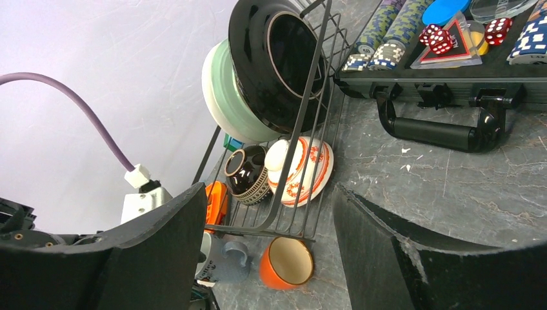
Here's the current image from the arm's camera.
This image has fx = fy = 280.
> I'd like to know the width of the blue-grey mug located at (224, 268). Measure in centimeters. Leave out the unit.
6.0
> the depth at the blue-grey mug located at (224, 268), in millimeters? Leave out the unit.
413
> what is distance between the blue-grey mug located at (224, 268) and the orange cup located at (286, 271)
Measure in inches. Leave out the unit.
4.6
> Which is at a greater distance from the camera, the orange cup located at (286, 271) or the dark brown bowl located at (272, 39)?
dark brown bowl
